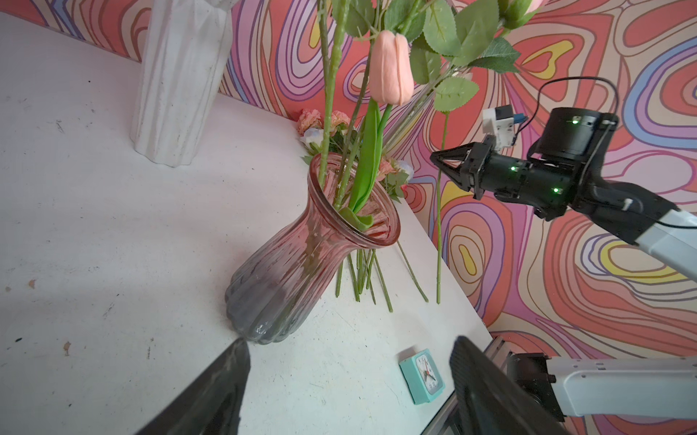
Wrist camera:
In this image, the depth of the spot at (609, 326) is roughly 562 mm.
In this image, the depth of the spot at (626, 100) is roughly 555 mm.
In this image, the depth of the spot at (534, 91) is roughly 673 mm.
In this image, the depth of the spot at (530, 414) is roughly 60 mm.
In this image, the depth of the spot at (447, 301) is roughly 629 mm.
In this image, the depth of the spot at (517, 199) is roughly 369 mm.
In camera coordinates, the spot at (201, 85) has a depth of 300 mm.
Measured in 3D, the distance from the spot at (517, 199) to the spot at (201, 85) is 460 mm.
